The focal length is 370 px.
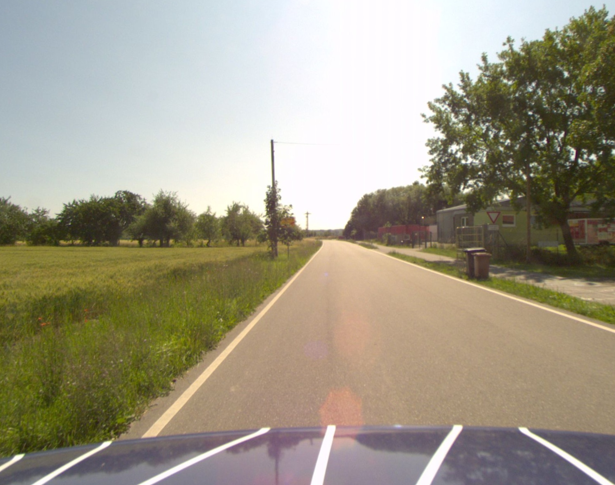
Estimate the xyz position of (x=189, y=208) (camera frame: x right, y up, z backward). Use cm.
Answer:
(-1758, 520, -5813)

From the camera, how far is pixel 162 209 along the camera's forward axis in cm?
5313

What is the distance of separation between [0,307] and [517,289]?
11.6 m

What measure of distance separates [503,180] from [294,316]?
18.0 metres

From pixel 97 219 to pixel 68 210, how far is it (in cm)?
582

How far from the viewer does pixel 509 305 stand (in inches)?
320

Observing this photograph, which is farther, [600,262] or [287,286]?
[600,262]

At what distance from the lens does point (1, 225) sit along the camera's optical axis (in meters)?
58.8

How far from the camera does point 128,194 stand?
63.7m

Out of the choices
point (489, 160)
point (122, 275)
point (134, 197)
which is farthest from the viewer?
point (134, 197)

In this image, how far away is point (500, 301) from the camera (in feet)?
28.5

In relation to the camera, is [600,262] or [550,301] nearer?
[550,301]

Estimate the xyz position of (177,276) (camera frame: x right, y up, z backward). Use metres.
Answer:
(-3.83, -1.03, -11.46)

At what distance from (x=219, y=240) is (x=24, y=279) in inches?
2056

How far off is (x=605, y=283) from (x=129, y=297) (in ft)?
44.2

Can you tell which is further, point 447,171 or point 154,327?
point 447,171

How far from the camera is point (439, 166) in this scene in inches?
905

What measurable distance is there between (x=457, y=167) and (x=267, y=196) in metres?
11.5

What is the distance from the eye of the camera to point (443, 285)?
38.4 feet

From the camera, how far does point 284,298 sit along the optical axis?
1037 cm

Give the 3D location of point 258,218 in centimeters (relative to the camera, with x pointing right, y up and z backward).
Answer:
(-833, 421, -6610)

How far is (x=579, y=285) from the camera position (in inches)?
429

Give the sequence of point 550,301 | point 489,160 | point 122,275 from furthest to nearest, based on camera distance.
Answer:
point 489,160, point 122,275, point 550,301
